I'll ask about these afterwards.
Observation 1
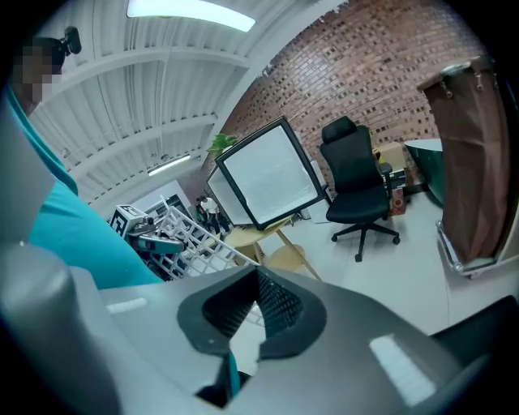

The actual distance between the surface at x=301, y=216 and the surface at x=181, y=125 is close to 3.04 m.
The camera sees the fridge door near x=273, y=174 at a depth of 0.56 m.
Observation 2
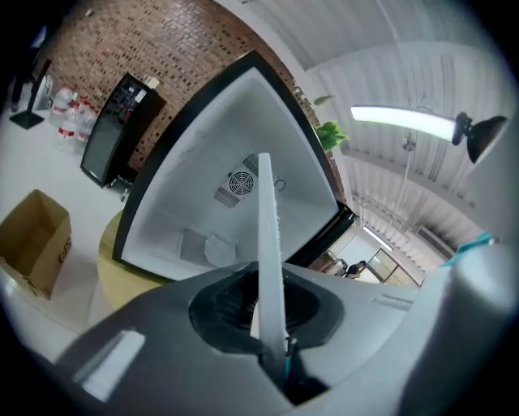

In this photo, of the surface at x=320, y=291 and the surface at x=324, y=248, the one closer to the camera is the surface at x=320, y=291.
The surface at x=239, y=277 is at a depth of 0.08 m.
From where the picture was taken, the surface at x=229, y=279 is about 0.07 m away.
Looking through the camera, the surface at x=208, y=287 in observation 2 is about 0.06 m away.
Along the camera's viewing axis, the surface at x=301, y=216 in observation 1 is 1.95 m out.
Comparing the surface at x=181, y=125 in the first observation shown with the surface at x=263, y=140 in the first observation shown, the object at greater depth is the surface at x=181, y=125 in the first observation shown.
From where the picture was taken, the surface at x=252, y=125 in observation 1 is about 1.96 m away.
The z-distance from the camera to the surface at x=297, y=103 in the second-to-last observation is 1.30 m.
